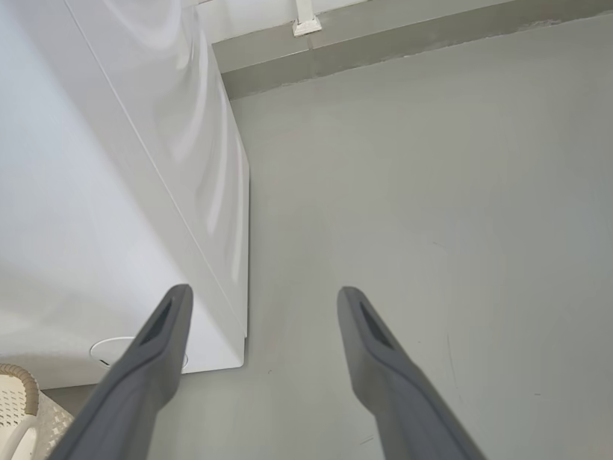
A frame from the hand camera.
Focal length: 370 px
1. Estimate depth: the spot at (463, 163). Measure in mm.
600 mm
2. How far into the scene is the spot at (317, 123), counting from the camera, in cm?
75.1 cm
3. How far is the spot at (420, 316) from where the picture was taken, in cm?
44.3 cm
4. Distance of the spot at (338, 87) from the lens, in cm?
82.9 cm
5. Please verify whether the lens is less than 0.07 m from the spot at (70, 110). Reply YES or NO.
NO
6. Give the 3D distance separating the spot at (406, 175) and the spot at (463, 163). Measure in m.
0.085 m
